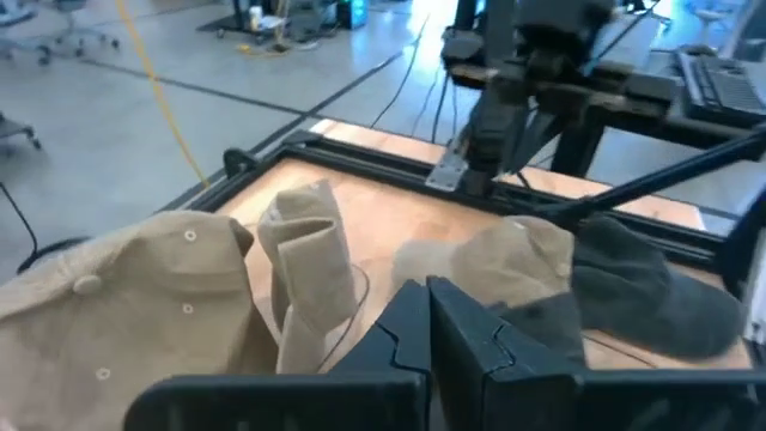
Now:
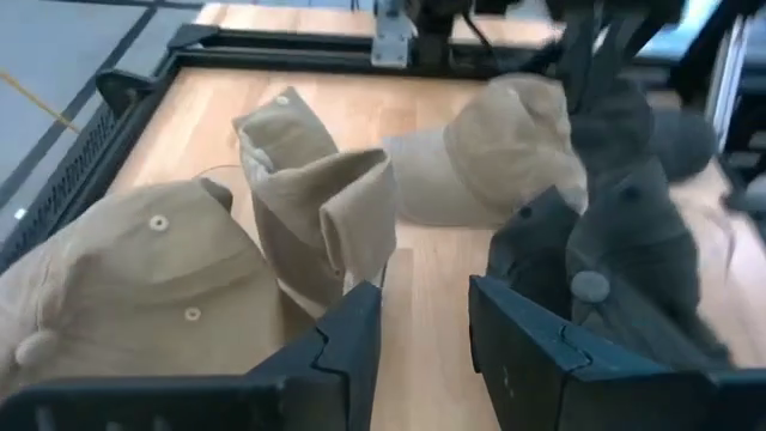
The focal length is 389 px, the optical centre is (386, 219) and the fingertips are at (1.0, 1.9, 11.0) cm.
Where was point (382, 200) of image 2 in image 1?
[324, 257]
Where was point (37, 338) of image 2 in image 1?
[90, 278]
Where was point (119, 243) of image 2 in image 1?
[161, 238]
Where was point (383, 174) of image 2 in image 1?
[327, 235]
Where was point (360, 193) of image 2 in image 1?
[307, 243]
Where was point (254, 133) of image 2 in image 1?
[283, 202]
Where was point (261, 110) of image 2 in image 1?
[297, 189]
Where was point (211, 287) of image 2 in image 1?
[204, 290]
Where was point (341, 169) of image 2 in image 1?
[304, 227]
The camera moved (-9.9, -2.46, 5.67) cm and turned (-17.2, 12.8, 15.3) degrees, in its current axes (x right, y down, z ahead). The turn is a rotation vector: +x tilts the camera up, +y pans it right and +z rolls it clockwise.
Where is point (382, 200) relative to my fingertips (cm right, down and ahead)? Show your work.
In image 1: (324, 257)
Lens distortion: small
Without the rotation = (324, 257) rotated by (17.2, -12.8, -15.3) degrees = (227, 167)
Shift in x = 227 - 382 = -155 px
Pixels from centre = 227 - 386 = -159 px
Depth = (focal length · move right - pixels from centre · move ahead) / shift = (389 · (-9.9) - (-159) · 5.67) / (-155) = (-3851.1 - (-901.53)) / (-155) = -2949.57 / (-155) = 19.0 cm
Right of the camera = (x - centre x) · depth / focal length = (382 - 386) · 19.0 / 389 = -0.2 cm
Down from the camera = (y - centre y) · depth / focal length = (200 - 219) · 19.0 / 389 = -0.9 cm
Offset = (right, down, depth) - fingertips = (-0.2, -0.9, 19.0) - (1.0, 1.9, 11.0) = (-1.2, -2.8, 8.0) cm
Would closing now pinch that exact spot? no
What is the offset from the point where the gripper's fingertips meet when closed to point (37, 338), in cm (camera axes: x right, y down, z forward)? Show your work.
In image 1: (90, 278)
Lens distortion: small
Without the rotation = (90, 278) rotated by (17.2, -12.8, -15.3) degrees = (-45, 265)
Shift in x = -45 - 37 = -82 px
Pixels from centre = -45 - 386 = -431 px
Depth = (focal length · move right - pixels from centre · move ahead) / shift = (389 · (-9.9) - (-431) · 5.67) / (-82) = (-3851.1 - (-2443.77)) / (-82) = -1407.33 / (-82) = 17.2 cm
Right of the camera ≈ -15.6 cm
Down from the camera ≈ 5.3 cm
Offset = (right, down, depth) - fingertips = (-15.6, 5.3, 17.2) - (1.0, 1.9, 11.0) = (-16.6, 3.4, 6.2) cm
Would closing now pinch that exact spot? no
